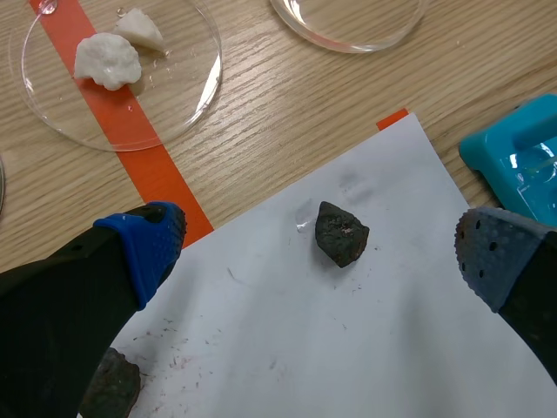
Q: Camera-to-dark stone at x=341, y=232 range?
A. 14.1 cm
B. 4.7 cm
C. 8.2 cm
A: A
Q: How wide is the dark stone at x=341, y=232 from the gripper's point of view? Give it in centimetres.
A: 2.5 cm
